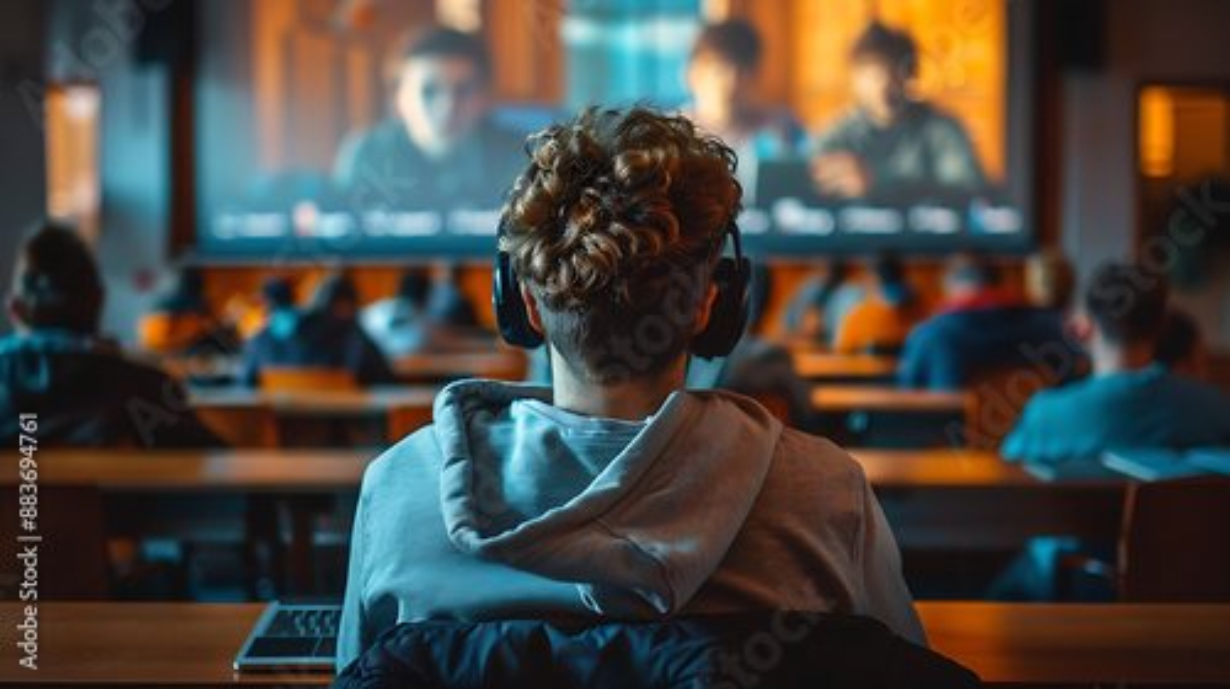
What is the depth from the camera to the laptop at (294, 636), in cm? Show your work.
Opposite edges: (232, 663), (335, 663)
True span across the view ≈ 12.8 cm
Span in pixels = 335 − 232 = 103 px
Focal length ≈ 1100 px
Distance = focal length × true span / span in pixels = 1100 × 12.8 / 103 = 136.7 cm
